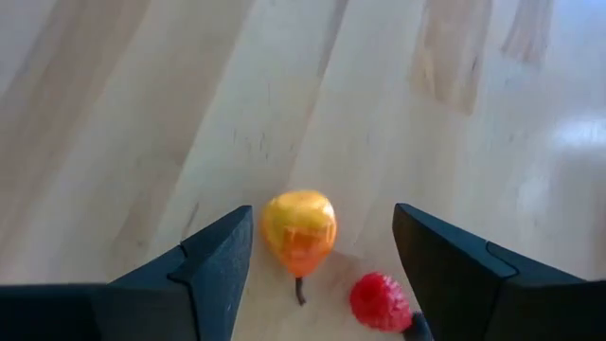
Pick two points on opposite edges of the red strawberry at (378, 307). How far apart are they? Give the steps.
Physical span ≈ 2.3 cm
Endpoints: (362, 324), (401, 286)
Span in the image = sqrt((401 - 362)^2 + (324 - 286)^2) = 54 px
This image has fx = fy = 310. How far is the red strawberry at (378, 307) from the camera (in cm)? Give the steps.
Depth = focal length * physical span / span in the image = 310 * 2.3 / 54 = 13.2 cm
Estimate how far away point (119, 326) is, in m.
0.04
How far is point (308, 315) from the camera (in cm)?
13.7
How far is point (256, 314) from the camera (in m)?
0.13
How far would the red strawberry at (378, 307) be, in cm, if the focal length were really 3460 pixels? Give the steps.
Depth = focal length * physical span / span in the image = 3460 * 2.3 / 54 = 147.4 cm
